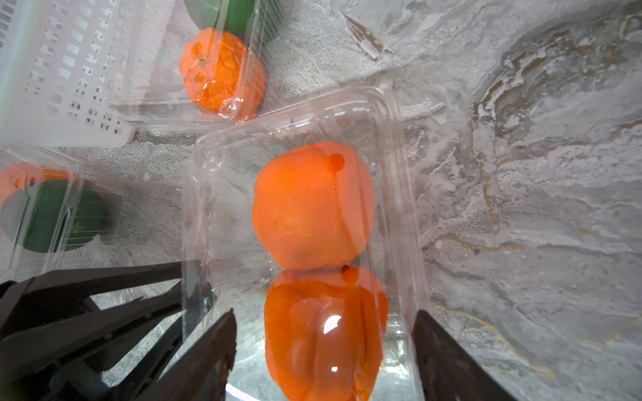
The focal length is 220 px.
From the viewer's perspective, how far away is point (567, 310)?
0.126 meters

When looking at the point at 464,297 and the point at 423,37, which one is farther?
the point at 423,37

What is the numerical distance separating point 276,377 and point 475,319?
0.122 metres

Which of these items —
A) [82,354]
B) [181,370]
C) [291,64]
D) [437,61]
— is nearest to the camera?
[181,370]

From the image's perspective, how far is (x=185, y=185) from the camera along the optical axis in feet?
0.769

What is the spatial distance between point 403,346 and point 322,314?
0.077m

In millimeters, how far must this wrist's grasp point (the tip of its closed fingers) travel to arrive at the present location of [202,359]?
45

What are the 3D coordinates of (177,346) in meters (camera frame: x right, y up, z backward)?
(-0.084, -0.082, -0.132)

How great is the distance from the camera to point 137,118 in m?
0.269

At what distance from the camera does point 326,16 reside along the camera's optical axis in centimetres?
19.9

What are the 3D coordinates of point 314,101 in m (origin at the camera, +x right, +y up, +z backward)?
(-0.005, 0.077, -0.194)

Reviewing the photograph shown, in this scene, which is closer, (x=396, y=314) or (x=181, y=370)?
(x=181, y=370)

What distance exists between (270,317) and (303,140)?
0.128 meters

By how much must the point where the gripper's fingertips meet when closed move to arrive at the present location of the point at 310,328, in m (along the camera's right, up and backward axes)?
(-0.006, -0.011, -0.017)

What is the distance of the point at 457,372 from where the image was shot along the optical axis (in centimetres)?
6.9

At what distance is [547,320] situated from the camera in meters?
0.128

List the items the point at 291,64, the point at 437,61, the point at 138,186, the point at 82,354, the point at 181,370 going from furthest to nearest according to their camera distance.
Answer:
the point at 138,186 > the point at 291,64 > the point at 437,61 > the point at 82,354 > the point at 181,370

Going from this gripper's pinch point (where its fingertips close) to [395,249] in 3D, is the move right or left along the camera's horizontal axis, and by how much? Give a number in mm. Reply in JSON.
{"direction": "right", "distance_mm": 52}

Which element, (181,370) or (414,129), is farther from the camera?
(414,129)

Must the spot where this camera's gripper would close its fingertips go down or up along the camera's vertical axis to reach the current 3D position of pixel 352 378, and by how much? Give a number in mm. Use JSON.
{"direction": "down", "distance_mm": 31}

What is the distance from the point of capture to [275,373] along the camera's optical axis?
0.118 meters

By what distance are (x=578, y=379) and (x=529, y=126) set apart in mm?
135

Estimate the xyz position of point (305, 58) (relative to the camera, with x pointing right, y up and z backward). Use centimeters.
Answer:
(-1.4, 11.5, -20.2)

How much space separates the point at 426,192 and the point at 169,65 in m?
0.307

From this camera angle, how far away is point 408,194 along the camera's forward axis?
16.0cm

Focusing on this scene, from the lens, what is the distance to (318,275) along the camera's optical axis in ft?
0.411

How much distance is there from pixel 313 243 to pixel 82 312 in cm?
14.1
